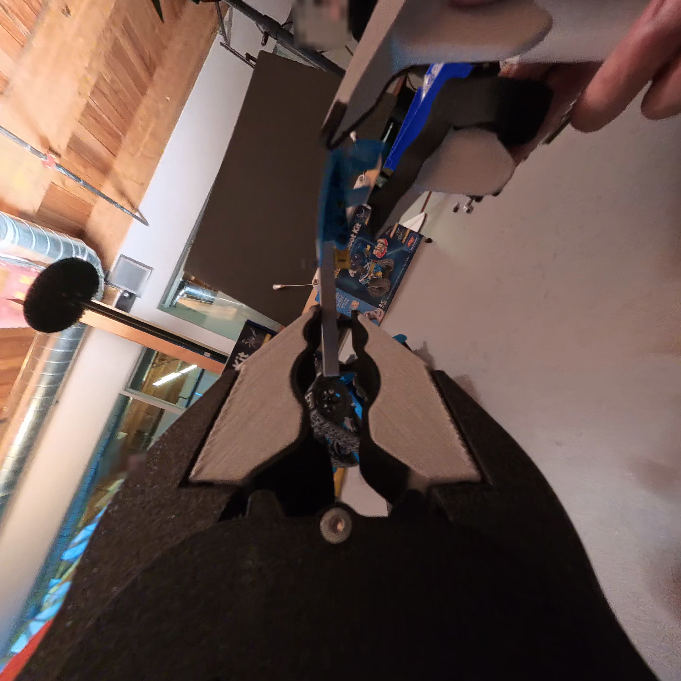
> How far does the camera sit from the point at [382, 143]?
Around 117 mm.
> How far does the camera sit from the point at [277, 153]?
Around 536 mm.
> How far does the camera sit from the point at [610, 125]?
Around 205 mm.
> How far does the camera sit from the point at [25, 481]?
Around 3410 mm.
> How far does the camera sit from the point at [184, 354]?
Around 2517 mm.
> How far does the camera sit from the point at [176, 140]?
Around 3525 mm.
